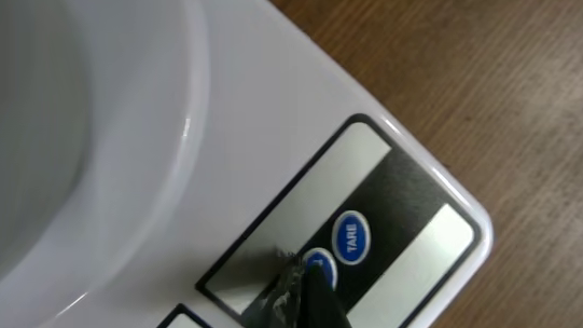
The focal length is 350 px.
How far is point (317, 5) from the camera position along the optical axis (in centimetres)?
12.5

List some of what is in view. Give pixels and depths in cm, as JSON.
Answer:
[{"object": "TARE button", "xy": [351, 237], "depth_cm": 10.2}]

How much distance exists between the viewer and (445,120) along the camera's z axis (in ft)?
0.399

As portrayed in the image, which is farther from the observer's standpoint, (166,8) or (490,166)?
(490,166)

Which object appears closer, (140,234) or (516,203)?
(140,234)

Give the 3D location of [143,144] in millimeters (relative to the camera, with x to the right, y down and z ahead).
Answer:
(-37, -5, 90)

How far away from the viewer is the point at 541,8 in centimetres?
12.2

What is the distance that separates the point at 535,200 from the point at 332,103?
0.273ft

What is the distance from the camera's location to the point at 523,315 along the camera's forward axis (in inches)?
4.66

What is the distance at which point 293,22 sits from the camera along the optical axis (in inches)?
4.90

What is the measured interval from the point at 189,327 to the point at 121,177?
46 millimetres

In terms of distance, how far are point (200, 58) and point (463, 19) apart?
0.095 meters

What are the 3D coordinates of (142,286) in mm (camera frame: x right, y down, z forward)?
(-41, 34, 100)

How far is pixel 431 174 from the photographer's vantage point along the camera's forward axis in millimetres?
103

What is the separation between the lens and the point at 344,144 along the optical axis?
10.2 centimetres

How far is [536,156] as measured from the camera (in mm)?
120

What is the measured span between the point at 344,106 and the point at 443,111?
4.4 centimetres
